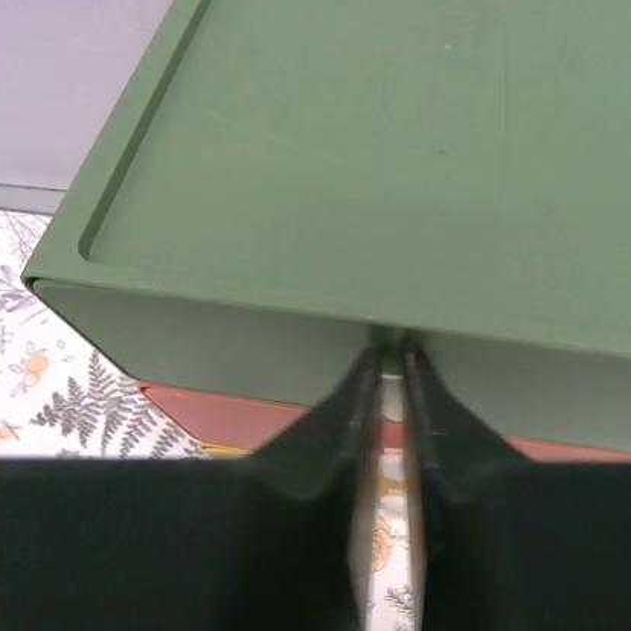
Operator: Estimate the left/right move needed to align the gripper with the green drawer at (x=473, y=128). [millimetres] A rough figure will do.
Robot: 22 right
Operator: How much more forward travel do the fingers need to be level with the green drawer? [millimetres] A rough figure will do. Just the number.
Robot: 59
